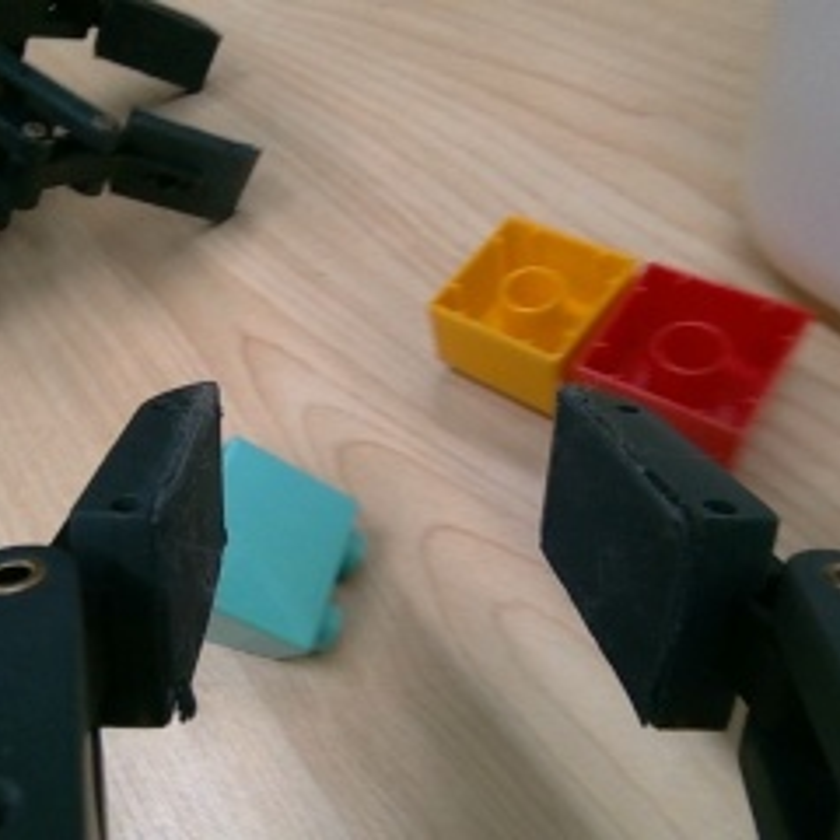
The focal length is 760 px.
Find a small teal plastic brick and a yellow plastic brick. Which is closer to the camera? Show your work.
Small teal plastic brick: pixel (295, 547), depth ≈ 13.9 cm
Yellow plastic brick: pixel (530, 295), depth ≈ 16.4 cm
Compare the depths: 13.9 < 16.4
Answer: small teal plastic brick
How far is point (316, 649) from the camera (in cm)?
14.3
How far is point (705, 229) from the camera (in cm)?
18.4
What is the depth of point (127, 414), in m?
0.197
